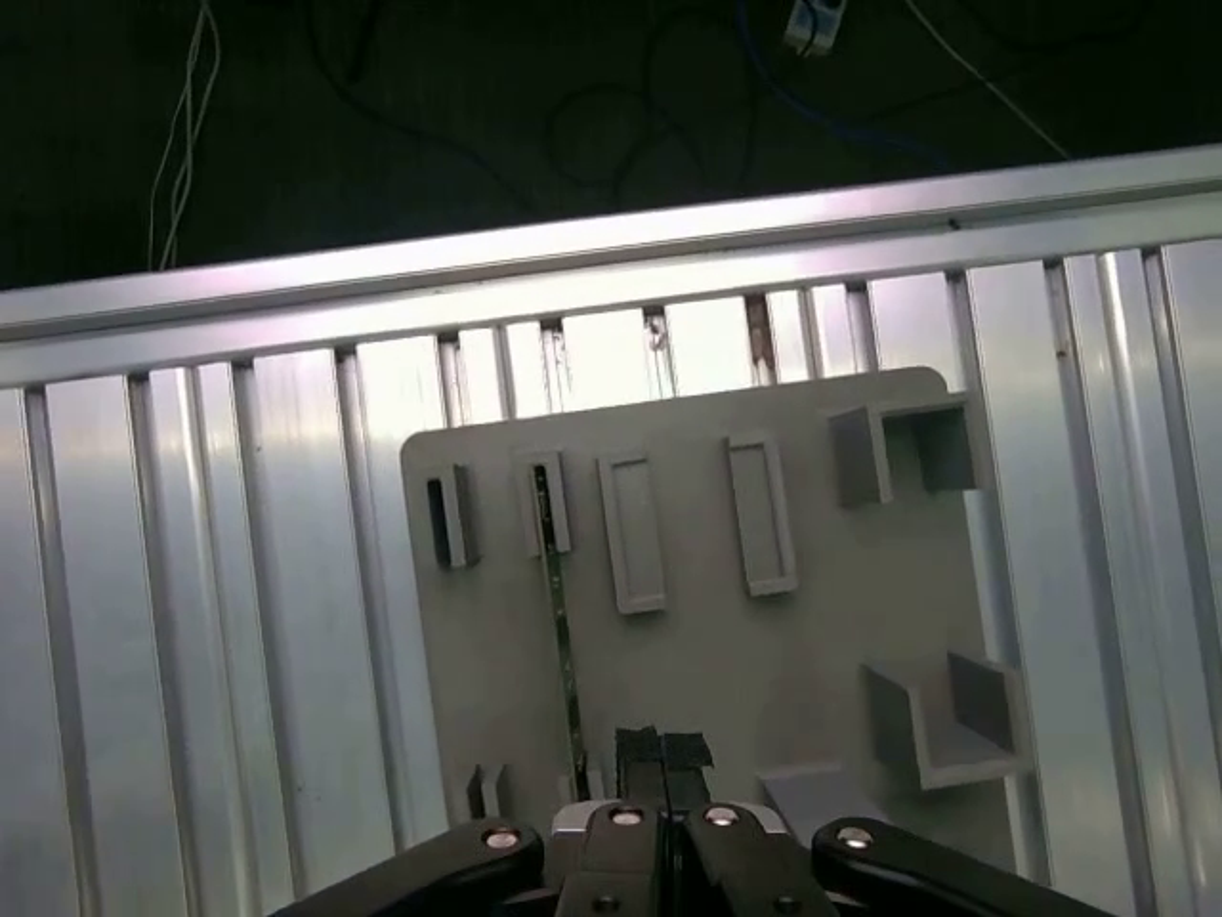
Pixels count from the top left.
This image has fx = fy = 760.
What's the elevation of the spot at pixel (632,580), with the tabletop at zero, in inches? Its height is 0.7 inches.
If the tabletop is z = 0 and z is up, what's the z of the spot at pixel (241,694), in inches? Its height is 0.0 inches.
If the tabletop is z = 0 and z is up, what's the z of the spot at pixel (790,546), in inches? It's 0.7 inches up.
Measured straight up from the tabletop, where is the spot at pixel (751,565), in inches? It's 0.7 inches up.
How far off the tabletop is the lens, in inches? The camera is at 11.4 inches.
